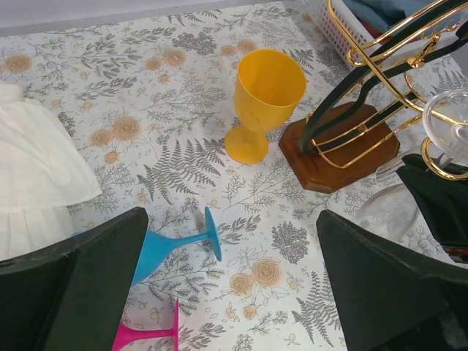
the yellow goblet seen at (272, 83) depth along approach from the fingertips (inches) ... 10
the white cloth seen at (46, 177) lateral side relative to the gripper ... left
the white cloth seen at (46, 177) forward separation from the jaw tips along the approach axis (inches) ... 7
